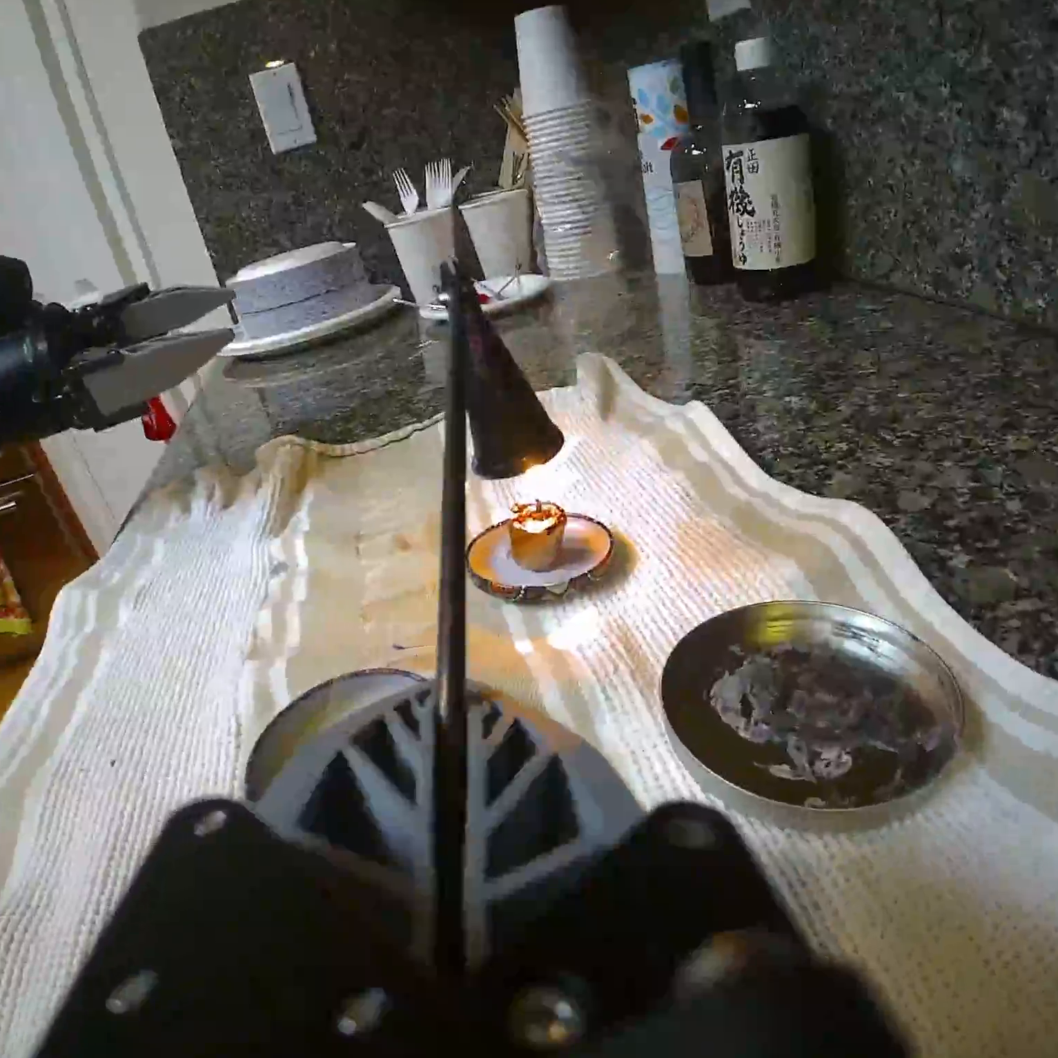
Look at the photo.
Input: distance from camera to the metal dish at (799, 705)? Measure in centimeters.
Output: 18.6
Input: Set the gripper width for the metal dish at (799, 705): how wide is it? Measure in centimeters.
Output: 8.3
